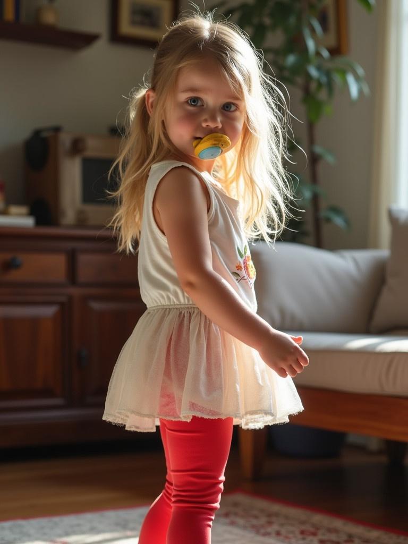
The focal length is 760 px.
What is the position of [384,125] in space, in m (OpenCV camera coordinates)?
(0.67, -0.55, 2.85)

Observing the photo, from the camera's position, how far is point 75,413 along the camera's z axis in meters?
2.65

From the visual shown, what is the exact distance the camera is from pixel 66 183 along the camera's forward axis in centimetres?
289

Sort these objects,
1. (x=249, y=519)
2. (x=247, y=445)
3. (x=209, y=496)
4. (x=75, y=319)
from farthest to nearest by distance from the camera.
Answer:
(x=75, y=319)
(x=247, y=445)
(x=249, y=519)
(x=209, y=496)

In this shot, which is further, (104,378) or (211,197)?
(104,378)

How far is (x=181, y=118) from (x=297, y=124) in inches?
93.0

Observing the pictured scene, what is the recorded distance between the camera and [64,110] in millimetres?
3283

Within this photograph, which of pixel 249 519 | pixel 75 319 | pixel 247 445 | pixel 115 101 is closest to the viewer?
pixel 249 519

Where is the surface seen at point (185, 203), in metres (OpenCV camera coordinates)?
(-0.03, -0.10, 1.07)

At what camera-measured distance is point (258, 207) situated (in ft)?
4.24

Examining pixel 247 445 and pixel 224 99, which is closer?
pixel 224 99

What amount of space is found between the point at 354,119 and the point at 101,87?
1110mm

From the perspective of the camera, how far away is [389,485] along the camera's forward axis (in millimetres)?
2209

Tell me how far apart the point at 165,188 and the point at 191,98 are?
0.46 feet

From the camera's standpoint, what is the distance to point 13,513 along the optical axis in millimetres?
1895

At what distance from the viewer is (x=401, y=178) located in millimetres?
2822

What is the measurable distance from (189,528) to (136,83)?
2.71 metres

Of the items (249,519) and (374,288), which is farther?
(374,288)

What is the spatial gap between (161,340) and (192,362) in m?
0.07

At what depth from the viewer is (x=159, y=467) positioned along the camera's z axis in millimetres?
2484

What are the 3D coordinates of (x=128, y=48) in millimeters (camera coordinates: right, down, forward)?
(-340, -1004, 3436)

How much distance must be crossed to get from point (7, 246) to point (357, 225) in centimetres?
139

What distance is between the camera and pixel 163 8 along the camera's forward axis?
3465 mm
